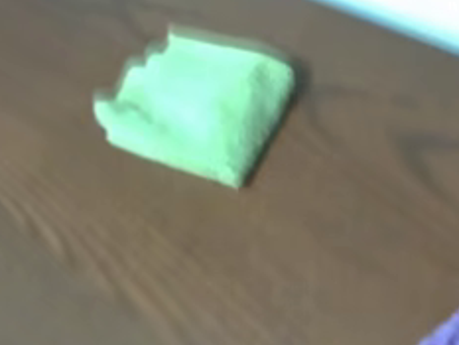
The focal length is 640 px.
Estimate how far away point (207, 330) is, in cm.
51.0
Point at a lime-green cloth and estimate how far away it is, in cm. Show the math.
Position in the image: (196, 107)
Edge pixels: (170, 164), (213, 36)
Span in the image = √((213 - 170)² + (164 - 36)²) = 135 px
Real span ≈ 13.1 cm
Depth = focal length × real span / span in the image = 640 × 13.1 / 135 = 62.1 cm
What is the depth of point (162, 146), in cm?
57.5
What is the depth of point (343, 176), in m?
0.542
